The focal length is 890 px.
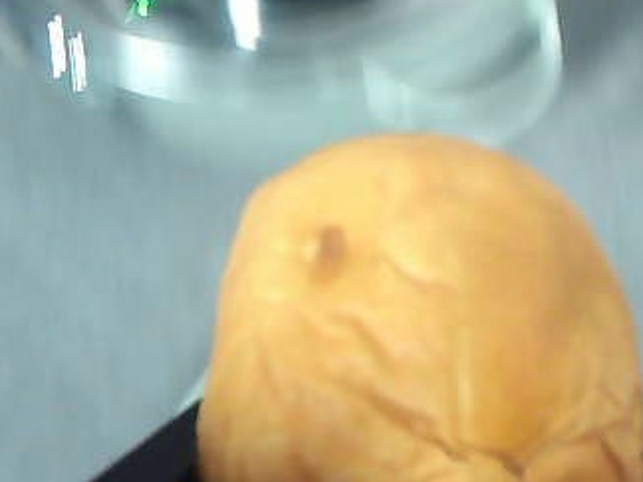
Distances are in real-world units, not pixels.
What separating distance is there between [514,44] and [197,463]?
0.808ft

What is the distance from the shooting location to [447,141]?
10.3 centimetres

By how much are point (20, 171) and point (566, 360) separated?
0.39 metres

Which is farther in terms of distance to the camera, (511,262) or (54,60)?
(54,60)

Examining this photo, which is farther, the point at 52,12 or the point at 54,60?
the point at 54,60

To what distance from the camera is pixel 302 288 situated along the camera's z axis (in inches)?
3.58

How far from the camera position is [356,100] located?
12.33 inches

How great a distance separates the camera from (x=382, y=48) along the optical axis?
290 millimetres

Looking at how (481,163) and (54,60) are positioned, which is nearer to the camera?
(481,163)

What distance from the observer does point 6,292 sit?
43.3 cm

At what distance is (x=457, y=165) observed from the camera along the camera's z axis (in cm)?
9.8

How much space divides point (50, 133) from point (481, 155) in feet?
1.22

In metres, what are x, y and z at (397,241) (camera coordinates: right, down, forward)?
(0.008, 0.000, 0.090)

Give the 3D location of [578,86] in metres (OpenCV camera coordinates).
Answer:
(0.122, -0.073, 0.413)

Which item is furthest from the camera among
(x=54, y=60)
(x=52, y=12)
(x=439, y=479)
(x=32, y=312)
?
(x=32, y=312)

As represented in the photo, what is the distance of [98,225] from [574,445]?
372mm

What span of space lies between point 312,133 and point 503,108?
83mm

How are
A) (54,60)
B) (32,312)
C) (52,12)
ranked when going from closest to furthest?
(52,12) < (54,60) < (32,312)

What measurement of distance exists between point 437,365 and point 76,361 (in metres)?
0.37

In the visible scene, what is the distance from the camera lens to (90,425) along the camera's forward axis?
42.1 centimetres

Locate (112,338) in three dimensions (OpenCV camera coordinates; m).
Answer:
(-0.095, 0.044, 0.425)

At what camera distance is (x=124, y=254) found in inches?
16.89

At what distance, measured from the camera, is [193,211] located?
0.43m
